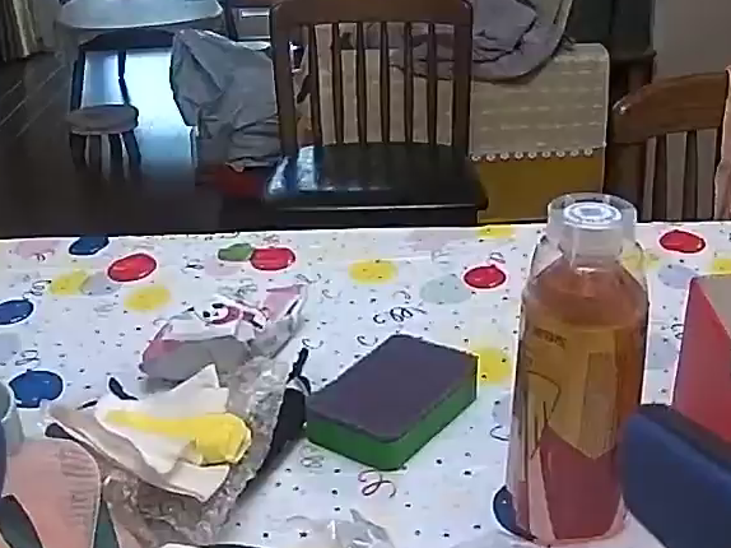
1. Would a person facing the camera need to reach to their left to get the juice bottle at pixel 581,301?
yes
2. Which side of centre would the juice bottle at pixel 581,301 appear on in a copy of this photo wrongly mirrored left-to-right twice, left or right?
right
